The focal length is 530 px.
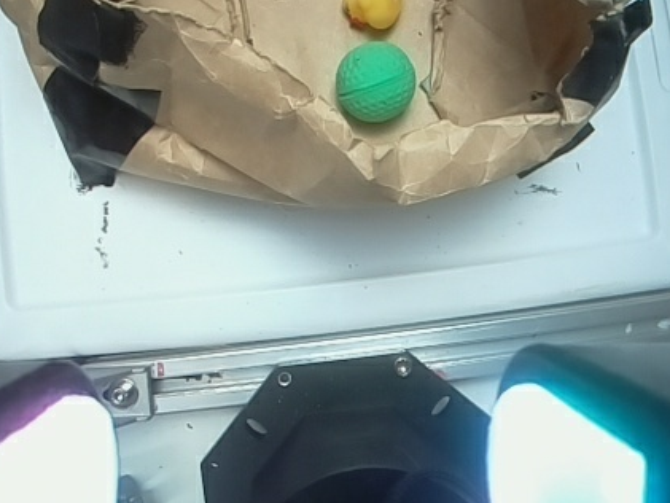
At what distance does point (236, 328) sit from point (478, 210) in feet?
0.479

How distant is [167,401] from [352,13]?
23.2 cm

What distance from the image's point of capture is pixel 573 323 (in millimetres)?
301

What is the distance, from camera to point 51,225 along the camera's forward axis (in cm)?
26.9

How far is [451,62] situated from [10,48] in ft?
0.806

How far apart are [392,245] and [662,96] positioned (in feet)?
0.594

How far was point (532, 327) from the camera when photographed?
29.8cm

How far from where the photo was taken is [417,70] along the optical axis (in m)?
0.287

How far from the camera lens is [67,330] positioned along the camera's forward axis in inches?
10.66

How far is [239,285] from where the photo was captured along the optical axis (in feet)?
0.919

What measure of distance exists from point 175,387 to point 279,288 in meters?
0.076

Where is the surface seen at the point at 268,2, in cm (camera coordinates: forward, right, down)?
(28.0, -3.6, -13.8)

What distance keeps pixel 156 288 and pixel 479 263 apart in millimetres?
175

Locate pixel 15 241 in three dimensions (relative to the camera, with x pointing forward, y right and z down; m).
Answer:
(0.267, -0.172, -0.004)

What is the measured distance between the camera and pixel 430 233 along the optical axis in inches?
11.47

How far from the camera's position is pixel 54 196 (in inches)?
10.56

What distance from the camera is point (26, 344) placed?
0.269 meters

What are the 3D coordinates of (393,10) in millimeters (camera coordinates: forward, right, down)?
(278, 33, -130)
